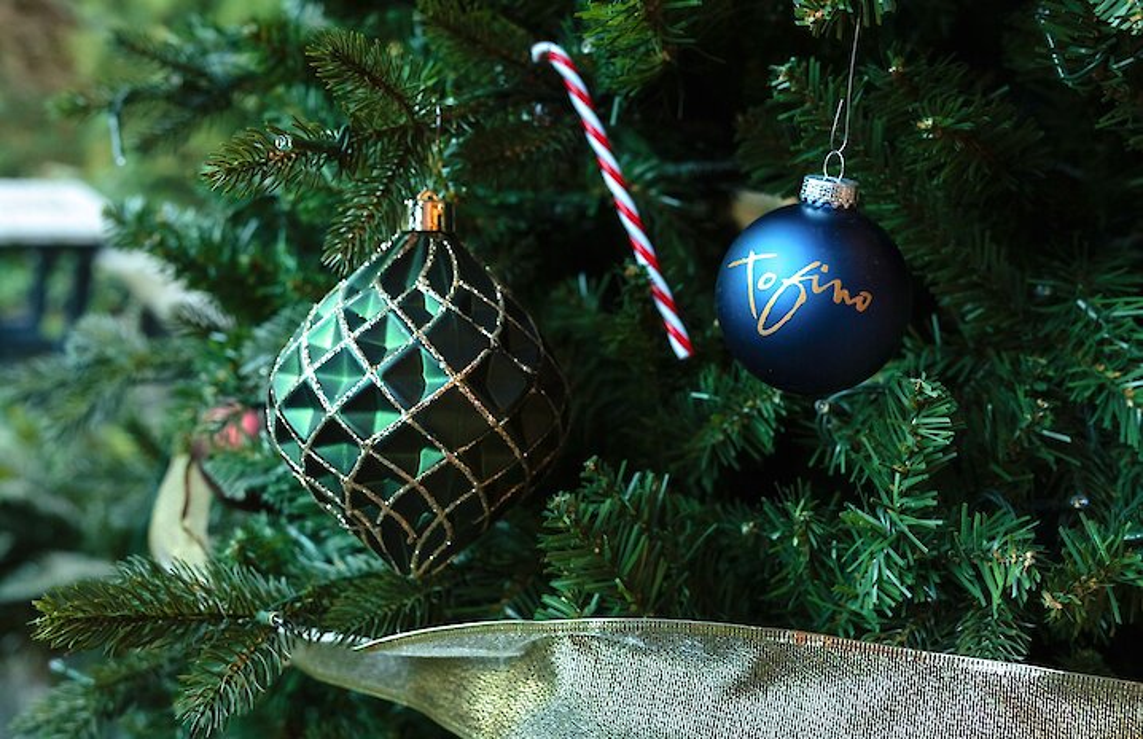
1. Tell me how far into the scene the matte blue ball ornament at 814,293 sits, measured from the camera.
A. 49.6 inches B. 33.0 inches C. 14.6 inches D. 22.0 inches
D
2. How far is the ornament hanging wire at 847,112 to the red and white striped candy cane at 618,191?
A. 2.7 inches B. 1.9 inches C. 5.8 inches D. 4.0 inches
D
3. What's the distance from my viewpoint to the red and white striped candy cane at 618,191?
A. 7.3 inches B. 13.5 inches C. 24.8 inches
C
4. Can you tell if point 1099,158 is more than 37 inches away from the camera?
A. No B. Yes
A
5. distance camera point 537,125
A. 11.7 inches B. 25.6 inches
B
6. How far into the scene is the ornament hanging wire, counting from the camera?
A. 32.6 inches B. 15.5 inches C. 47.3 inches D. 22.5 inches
D
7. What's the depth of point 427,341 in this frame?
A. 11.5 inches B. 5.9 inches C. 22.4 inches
C
